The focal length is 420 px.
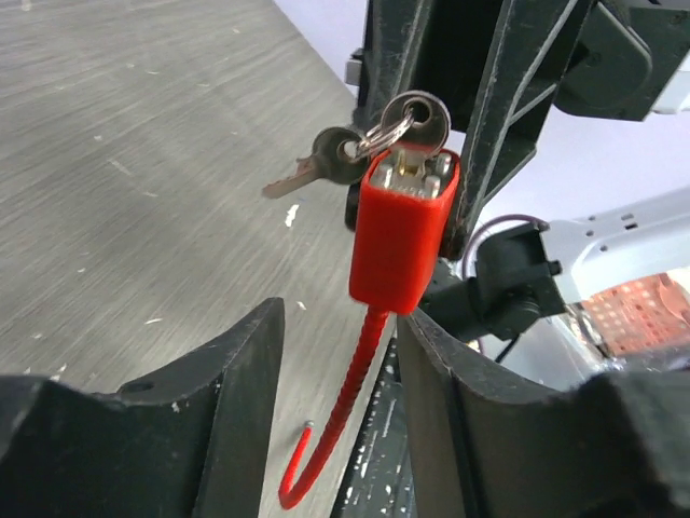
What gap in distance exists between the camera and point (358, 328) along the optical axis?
39.3 cm

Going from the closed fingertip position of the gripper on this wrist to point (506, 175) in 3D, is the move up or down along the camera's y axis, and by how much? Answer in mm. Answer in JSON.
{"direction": "up", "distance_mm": 45}

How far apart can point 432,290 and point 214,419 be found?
1.406 feet

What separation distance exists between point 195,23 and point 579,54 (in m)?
0.373

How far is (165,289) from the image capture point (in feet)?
0.915

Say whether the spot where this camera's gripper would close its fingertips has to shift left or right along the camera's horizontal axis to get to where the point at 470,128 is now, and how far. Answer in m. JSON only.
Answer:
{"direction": "right", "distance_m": 0.033}

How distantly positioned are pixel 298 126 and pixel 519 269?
276 mm

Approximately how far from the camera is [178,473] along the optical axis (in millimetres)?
61

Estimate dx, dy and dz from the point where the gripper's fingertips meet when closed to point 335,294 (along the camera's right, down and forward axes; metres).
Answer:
(-0.006, 0.014, 0.242)

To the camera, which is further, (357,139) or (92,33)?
(92,33)

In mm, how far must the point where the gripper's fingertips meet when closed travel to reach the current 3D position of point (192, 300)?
174

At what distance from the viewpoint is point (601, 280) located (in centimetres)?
35.5

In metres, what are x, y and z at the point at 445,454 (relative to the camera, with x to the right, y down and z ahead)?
(0.019, 0.036, 0.078)

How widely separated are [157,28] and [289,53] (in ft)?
0.599

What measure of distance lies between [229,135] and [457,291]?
0.886ft

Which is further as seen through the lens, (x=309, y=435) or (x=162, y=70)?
(x=162, y=70)

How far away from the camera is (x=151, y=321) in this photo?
0.264 metres

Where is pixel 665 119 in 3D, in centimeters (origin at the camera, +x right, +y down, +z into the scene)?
(41.8, -18.4, 54.5)

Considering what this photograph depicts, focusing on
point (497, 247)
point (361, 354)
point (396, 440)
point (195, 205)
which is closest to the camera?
point (361, 354)

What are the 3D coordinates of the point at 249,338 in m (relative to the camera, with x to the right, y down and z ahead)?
(-0.023, 0.019, 0.104)

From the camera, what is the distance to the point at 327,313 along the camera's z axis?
373 mm

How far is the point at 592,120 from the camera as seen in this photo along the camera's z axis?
1.892 feet

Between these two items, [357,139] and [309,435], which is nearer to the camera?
[357,139]

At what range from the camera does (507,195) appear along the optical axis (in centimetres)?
68.4

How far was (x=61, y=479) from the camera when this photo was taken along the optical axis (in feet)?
0.126

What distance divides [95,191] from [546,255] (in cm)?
35.5

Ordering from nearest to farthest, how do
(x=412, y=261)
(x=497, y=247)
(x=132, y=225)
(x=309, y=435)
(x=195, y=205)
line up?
1. (x=412, y=261)
2. (x=132, y=225)
3. (x=309, y=435)
4. (x=195, y=205)
5. (x=497, y=247)
